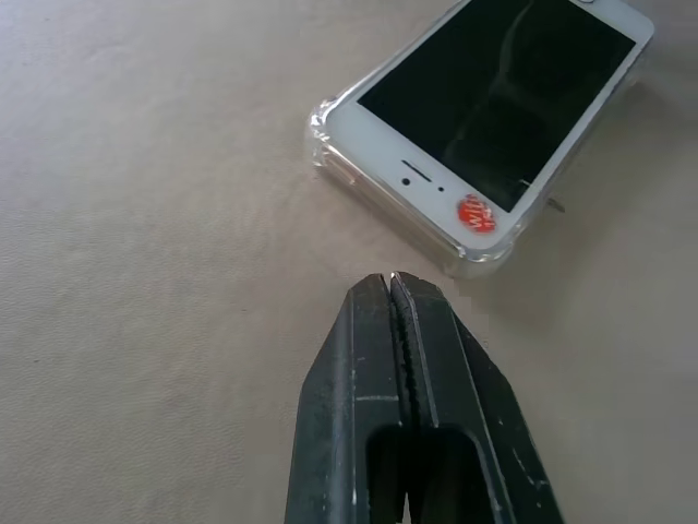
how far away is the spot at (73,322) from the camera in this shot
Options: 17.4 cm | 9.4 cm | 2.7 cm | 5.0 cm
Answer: 9.4 cm
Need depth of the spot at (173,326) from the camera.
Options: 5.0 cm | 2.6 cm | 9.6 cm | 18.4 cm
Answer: 9.6 cm
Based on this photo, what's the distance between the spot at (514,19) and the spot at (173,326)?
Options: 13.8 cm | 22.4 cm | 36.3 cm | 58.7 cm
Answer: 13.8 cm
